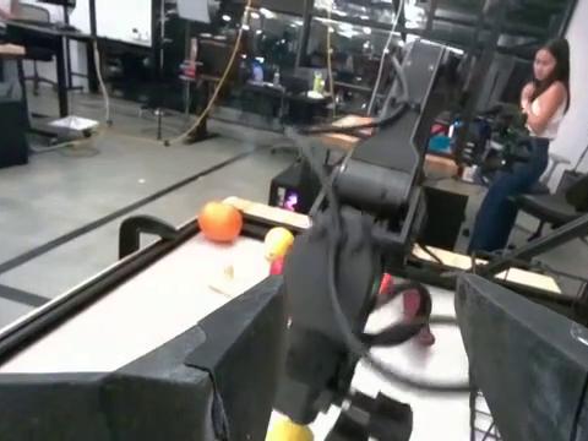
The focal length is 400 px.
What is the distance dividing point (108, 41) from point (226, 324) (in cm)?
561.0

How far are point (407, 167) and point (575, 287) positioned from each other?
73.2 cm

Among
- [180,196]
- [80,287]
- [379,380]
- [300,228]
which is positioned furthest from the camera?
[180,196]

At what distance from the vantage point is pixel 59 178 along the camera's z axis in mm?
3148

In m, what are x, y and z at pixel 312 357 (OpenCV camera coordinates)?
(0.012, 0.085, 0.247)

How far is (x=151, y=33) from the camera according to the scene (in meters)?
4.667

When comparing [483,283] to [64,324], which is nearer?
[483,283]

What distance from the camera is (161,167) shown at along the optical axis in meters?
3.764

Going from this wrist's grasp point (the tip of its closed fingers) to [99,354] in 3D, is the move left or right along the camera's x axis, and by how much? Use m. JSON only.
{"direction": "left", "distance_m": 0.235}

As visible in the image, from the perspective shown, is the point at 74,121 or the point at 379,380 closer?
the point at 379,380

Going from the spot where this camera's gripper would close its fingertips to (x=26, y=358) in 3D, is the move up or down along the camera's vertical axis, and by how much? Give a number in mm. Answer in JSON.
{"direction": "down", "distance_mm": 124}

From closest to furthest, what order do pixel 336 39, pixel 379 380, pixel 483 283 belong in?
pixel 483 283 → pixel 379 380 → pixel 336 39

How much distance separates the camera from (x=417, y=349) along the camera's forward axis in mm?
531

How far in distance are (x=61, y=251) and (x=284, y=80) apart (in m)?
3.043

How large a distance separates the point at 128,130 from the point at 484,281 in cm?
502.8

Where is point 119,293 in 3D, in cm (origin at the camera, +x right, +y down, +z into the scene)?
(-23.7, 10.0, 56.9)

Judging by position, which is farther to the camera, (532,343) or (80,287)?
(80,287)

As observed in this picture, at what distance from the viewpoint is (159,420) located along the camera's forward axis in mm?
46

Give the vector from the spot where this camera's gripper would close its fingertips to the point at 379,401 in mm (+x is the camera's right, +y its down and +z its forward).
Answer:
(46, 123, 198)

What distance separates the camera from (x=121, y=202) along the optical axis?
9.598ft

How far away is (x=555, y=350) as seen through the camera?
0.197ft

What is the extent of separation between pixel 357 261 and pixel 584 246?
3990mm

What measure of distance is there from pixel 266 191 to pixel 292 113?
1490 mm

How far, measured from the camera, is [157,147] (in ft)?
14.154

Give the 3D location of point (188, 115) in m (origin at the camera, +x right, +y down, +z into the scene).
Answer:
(-1.265, -1.266, 4.962)

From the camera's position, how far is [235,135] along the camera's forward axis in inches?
204.24

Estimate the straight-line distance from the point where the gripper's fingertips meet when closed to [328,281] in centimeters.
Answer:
13.2
